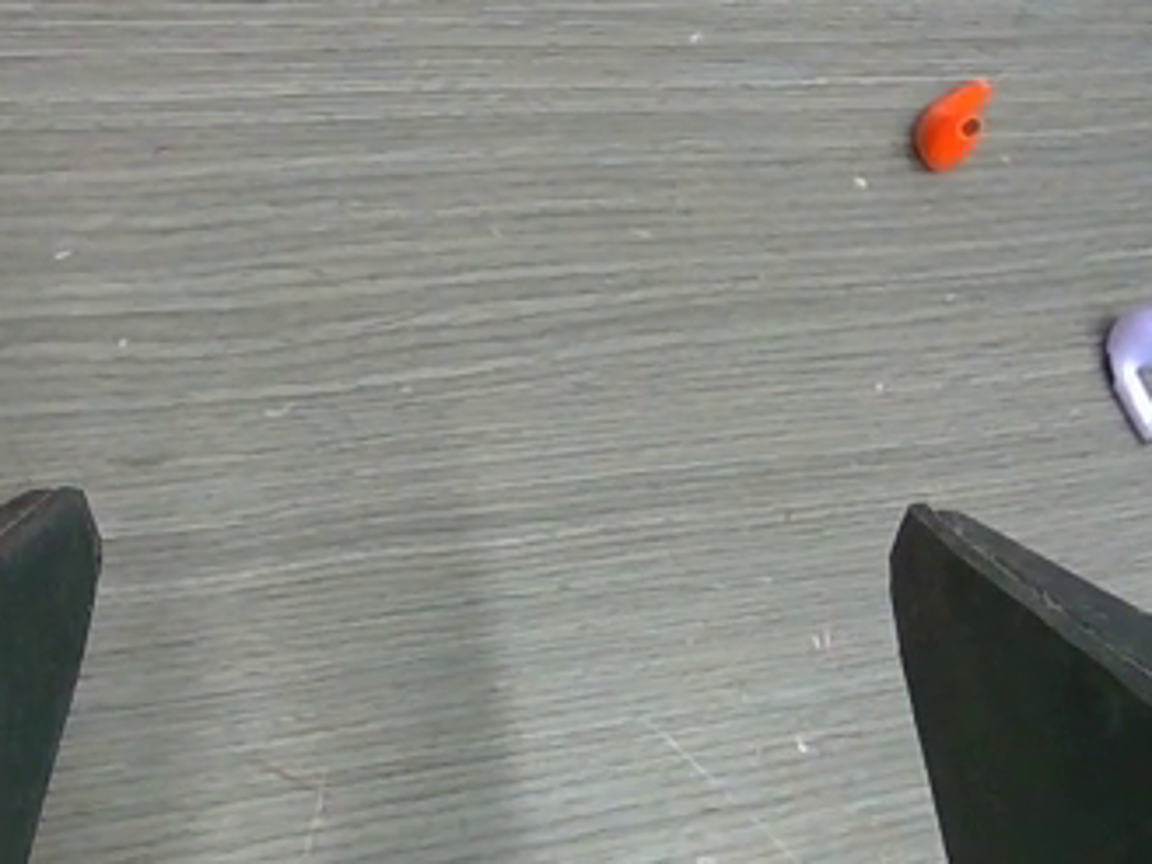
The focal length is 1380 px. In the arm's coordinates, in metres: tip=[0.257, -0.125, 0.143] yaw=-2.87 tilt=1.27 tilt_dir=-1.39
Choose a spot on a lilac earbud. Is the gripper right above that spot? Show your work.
Lilac earbud: pixel (1143, 341)
Going straight down, the gripper lands at: (310, 696)
Error right in the picture ≈ 0.195 m
Error up in the picture ≈ 0.092 m
Picture right, in the arm's axes = (cos(yaw), sin(yaw)) = (cos(-2.87), sin(-2.87)) = (-0.963, -0.268)
Picture up, in the arm's axes = (-sin(yaw), cos(yaw)) = (0.268, -0.963)
Move = error right × picture right + error up × picture up = 0.195 × (-0.963, -0.268) + 0.092 × (0.268, -0.963) = (-0.163, -0.141) m
Goal = tip + move = (0.257, -0.125) + (-0.163, -0.141) = (0.094, -0.266) m
Length of the move = √((-0.163)² + (-0.141)²) = 0.216 m
Lined up (within 0.02 m)? 0.216 ≥ 0.02, so no
